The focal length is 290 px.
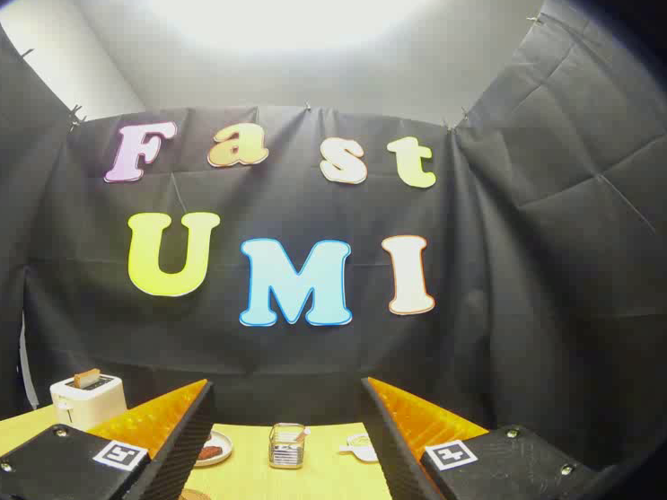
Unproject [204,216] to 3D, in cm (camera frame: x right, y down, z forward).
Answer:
(-40.7, -12.7, 86.9)

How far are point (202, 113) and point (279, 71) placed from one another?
1342 millimetres

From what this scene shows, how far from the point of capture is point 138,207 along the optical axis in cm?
85.4

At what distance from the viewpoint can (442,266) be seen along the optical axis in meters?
0.936

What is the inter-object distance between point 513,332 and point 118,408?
1.082 metres

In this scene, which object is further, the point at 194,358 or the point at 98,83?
the point at 98,83

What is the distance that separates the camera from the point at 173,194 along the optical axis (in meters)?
0.888

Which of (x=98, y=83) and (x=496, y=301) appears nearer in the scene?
(x=496, y=301)

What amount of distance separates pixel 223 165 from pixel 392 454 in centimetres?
104.7

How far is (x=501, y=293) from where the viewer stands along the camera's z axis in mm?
781

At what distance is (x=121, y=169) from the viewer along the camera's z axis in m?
0.897

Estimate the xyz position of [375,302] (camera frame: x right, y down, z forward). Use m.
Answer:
(0.129, 0.176, 0.864)

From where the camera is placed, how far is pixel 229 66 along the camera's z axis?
184.9cm

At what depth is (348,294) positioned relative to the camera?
85.8cm

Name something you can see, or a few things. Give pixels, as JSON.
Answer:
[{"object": "glass cup", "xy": [287, 446]}]

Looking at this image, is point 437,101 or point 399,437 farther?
point 437,101

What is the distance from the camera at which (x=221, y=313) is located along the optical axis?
30.76 inches

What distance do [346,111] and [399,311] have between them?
930 millimetres
